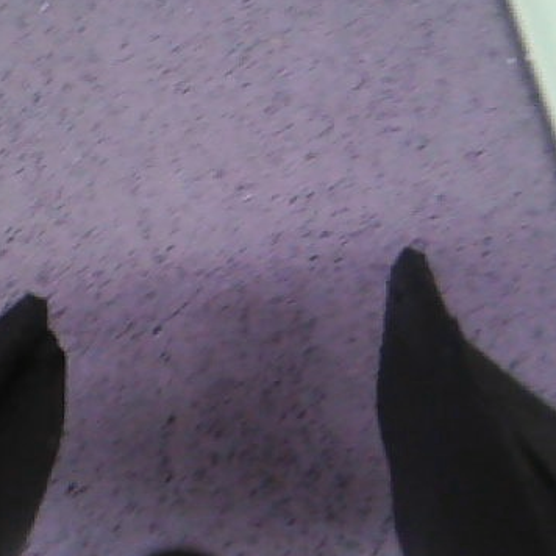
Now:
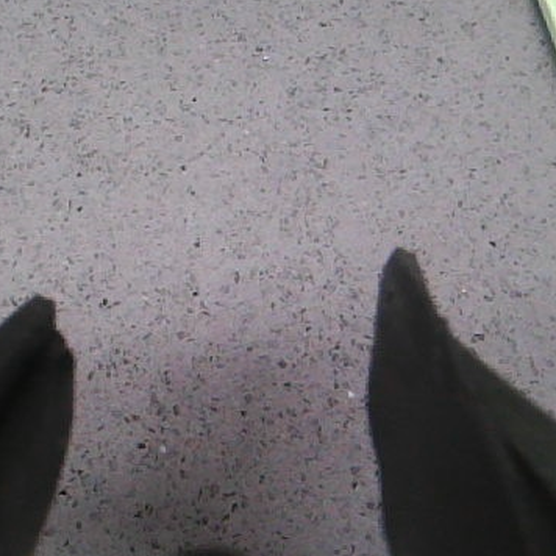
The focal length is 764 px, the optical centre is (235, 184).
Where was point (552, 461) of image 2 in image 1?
on the gripper
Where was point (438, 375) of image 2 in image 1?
on the gripper
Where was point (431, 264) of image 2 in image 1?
hidden
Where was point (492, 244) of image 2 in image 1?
hidden
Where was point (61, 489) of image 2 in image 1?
out of view
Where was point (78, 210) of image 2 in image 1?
hidden
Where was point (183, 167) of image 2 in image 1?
[152, 334]
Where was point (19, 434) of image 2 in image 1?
on the gripper
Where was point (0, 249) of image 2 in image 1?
out of view
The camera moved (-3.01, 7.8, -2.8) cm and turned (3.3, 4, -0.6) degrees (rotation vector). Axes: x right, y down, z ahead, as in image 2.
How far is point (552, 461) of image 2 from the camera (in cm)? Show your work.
Match in image 1: it moves with the camera, so can't triangulate
Estimated depth ≈ 7.6 cm
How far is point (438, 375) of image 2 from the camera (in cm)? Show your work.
Match in image 1: it moves with the camera, so can't triangulate
Estimated depth ≈ 9.8 cm
